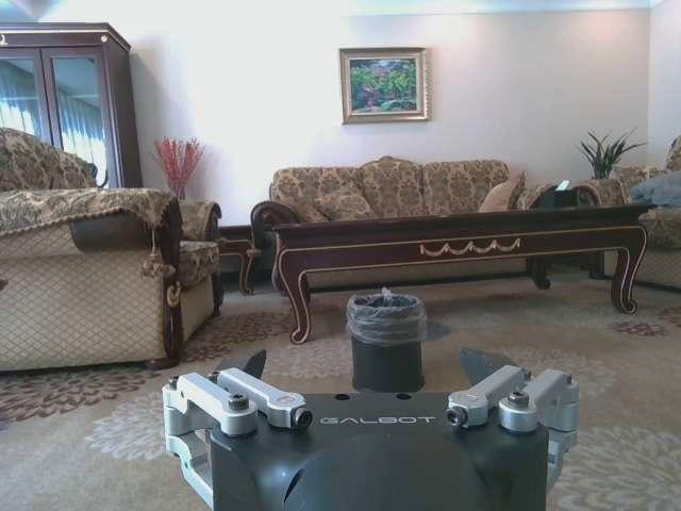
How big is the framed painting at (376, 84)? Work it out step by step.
Real size ~ 77.7 cm
Edge pixels: (342, 86), (428, 82)
Size in the image = sqrt((428 - 342)**2 + (86 - 82)**2) = 86 px
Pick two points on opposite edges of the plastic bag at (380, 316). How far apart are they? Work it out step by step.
Real size ~ 23.3 cm
Edge pixels: (347, 316), (426, 316)
Size in the image = 426 - 347 = 79 px
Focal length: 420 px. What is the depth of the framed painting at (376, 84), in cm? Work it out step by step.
Distance from the camera = focal length * real size / size in the image = 420 * 77.7 / 86 = 379.5 cm
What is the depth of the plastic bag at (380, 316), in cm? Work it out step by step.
Distance from the camera = focal length * real size / size in the image = 420 * 23.3 / 79 = 123.9 cm
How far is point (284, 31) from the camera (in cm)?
361.2
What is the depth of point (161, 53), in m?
3.539
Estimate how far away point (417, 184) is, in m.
3.567
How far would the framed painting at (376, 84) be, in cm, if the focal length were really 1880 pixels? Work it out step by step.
Distance from the camera = focal length * real size / size in the image = 1880 * 77.7 / 86 = 1698.6 cm
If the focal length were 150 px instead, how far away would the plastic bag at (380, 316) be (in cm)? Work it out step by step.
Distance from the camera = focal length * real size / size in the image = 150 * 23.3 / 79 = 44.2 cm
